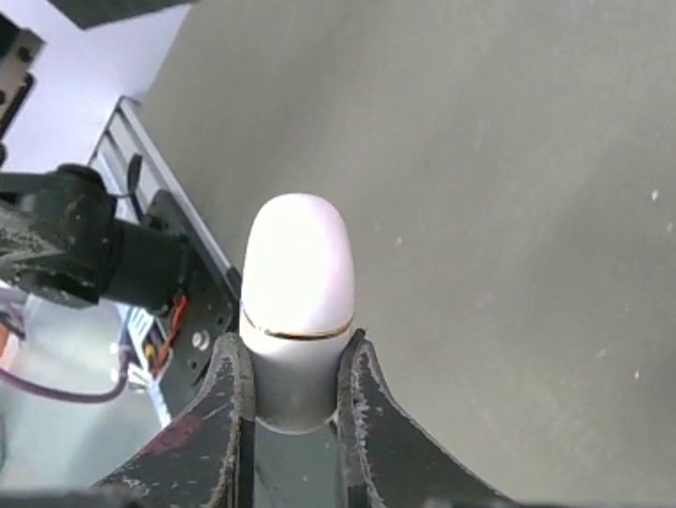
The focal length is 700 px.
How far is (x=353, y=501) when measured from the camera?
0.07 metres

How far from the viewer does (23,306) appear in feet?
2.72

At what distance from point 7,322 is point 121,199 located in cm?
25.8

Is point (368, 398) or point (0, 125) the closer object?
point (368, 398)

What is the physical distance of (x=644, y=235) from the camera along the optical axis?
0.930 ft

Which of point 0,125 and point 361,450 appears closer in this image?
point 361,450

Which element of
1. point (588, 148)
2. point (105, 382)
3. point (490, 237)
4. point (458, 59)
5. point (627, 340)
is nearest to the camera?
point (627, 340)

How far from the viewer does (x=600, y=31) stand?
0.33 m

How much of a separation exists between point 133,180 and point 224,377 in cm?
58.0

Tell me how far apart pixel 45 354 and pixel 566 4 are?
64.4 cm

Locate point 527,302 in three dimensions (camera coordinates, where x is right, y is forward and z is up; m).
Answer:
(0.086, 0.317, -0.022)

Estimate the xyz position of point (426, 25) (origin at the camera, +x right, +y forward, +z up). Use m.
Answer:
(0.053, 0.420, 0.137)

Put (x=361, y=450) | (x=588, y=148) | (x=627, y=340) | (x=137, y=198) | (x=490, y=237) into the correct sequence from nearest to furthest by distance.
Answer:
(x=361, y=450) < (x=627, y=340) < (x=588, y=148) < (x=490, y=237) < (x=137, y=198)

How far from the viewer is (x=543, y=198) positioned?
325 mm

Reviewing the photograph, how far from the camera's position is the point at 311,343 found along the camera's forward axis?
0.426 feet

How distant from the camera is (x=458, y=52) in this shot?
39.3 cm

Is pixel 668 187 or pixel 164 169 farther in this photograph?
pixel 164 169

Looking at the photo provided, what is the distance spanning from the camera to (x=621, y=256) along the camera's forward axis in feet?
0.95

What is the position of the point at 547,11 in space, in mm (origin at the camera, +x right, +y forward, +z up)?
(105, 352, 122)

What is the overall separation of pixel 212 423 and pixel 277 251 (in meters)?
0.04

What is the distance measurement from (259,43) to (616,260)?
377 millimetres

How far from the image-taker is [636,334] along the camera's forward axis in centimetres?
27.6

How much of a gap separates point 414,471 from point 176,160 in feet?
1.93
